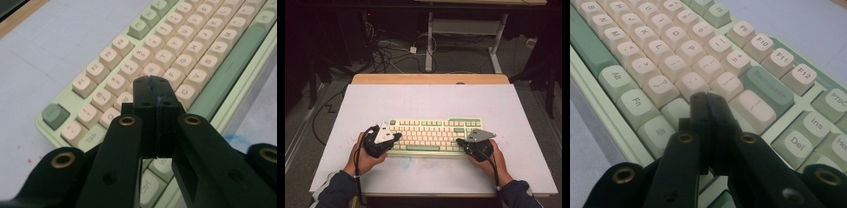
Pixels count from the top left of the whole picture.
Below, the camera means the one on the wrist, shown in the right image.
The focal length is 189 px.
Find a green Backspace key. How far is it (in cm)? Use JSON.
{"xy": [768, 88], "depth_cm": 12.2}
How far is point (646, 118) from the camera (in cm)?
10.6
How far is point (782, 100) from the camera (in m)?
0.118
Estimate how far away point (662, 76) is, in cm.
12.0
